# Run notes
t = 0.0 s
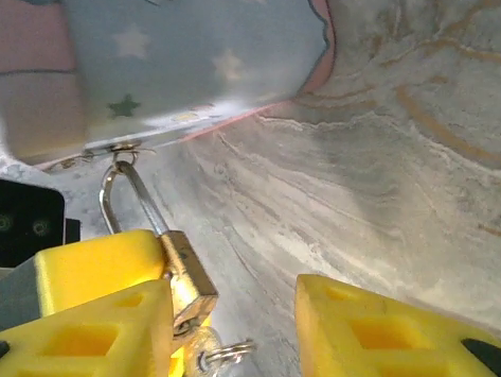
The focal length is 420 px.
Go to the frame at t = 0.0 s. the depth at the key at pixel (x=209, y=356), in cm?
Roughly 11.6 cm.
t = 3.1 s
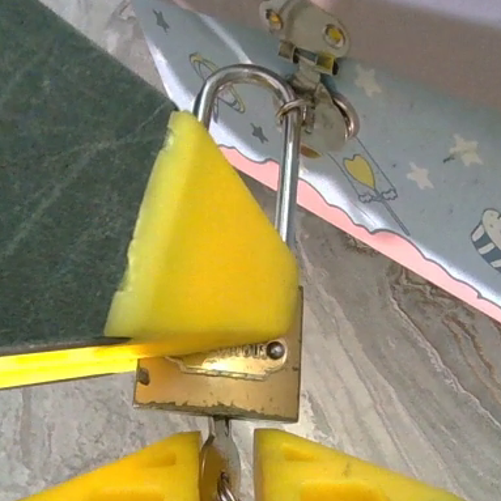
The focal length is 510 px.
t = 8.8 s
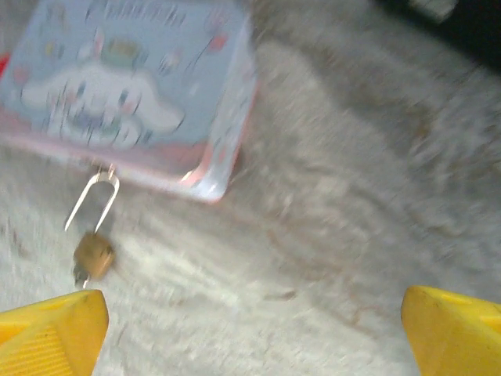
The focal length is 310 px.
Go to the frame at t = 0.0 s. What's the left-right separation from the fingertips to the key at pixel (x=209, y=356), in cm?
0.7 cm to the left, approximately.
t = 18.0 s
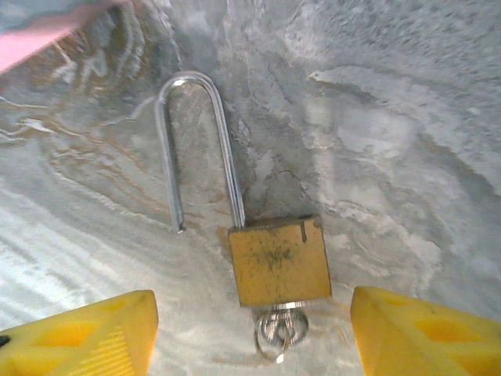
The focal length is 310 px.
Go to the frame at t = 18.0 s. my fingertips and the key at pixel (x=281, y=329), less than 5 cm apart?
yes
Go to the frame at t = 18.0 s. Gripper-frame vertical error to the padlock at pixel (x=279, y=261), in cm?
1.1 cm up in the wrist view.
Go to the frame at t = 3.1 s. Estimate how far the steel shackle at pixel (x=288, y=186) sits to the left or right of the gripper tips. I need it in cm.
1.1 cm to the right, approximately.
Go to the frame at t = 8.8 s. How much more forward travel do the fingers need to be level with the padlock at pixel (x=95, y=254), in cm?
12.5 cm from the fingertips.
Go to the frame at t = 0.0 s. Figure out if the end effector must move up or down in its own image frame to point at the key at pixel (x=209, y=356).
Move down in the image.
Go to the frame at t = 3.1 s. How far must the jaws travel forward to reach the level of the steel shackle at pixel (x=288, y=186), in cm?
Approximately 3.2 cm.
